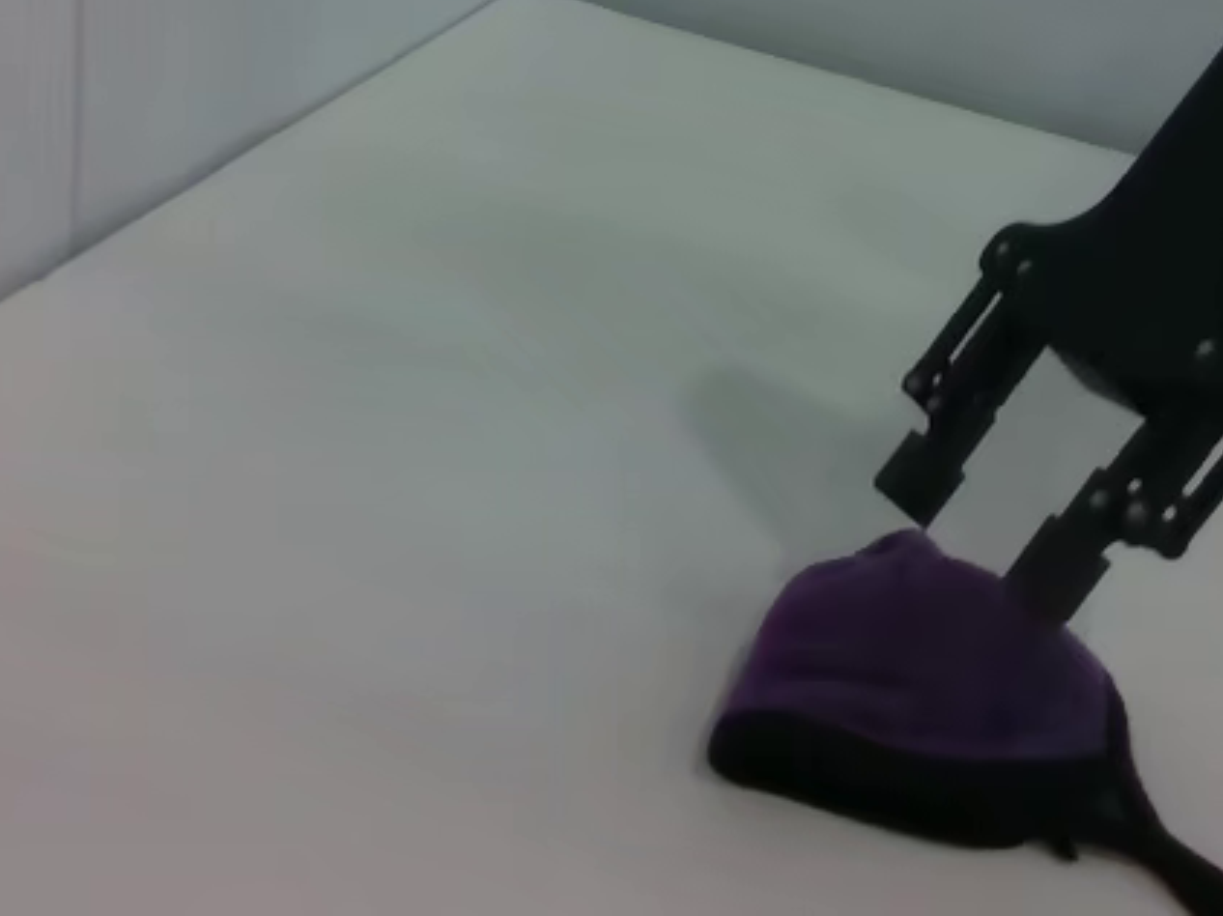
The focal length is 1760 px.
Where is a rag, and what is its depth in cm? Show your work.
Position in the image: (923, 688)
Endpoints: (986, 847), (1054, 622)
Size in pixels = sqrt((1054 - 986)**2 + (847 - 622)**2) = 235 px
True size ~ 5.7 cm
Distance from the camera = focal length * true size / size in pixels = 1760 * 5.7 / 235 = 42.7 cm
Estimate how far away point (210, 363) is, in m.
0.53
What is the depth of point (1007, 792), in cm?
41.5
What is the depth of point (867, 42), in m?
0.84
